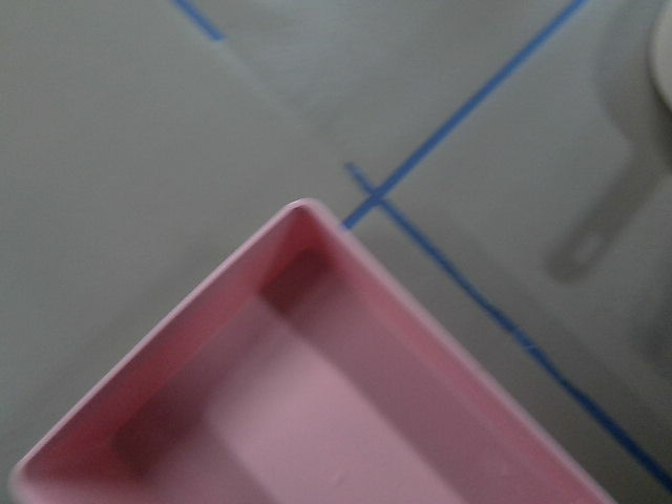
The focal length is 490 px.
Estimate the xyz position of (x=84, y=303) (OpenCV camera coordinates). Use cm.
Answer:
(-20.6, 4.0, 39.9)

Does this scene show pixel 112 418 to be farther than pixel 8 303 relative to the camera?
No

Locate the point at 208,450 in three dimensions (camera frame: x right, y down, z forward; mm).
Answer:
(-99, 152, 377)

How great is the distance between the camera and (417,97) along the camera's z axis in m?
0.434

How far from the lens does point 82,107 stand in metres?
0.426

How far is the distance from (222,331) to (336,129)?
7.77 inches

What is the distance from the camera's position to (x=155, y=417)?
38.1cm

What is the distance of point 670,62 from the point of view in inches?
17.37

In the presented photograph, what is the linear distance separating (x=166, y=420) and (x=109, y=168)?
0.707 feet

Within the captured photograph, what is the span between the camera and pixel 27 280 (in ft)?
1.319

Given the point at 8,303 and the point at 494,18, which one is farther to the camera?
the point at 494,18

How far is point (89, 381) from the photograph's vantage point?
1.279 ft

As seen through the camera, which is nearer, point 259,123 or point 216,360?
point 216,360

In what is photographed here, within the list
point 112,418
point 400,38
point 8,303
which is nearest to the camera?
point 112,418

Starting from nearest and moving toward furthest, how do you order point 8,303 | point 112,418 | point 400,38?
point 112,418 → point 8,303 → point 400,38

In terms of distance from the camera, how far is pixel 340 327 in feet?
1.301

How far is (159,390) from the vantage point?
385 mm

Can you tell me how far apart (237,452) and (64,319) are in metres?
0.177

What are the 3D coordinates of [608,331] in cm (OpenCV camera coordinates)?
(22.5, 6.3, 40.3)

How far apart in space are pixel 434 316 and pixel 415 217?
85 millimetres

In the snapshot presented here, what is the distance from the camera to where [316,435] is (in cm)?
38.1

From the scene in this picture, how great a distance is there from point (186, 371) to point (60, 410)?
104mm

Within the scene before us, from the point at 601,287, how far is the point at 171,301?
1.172 feet
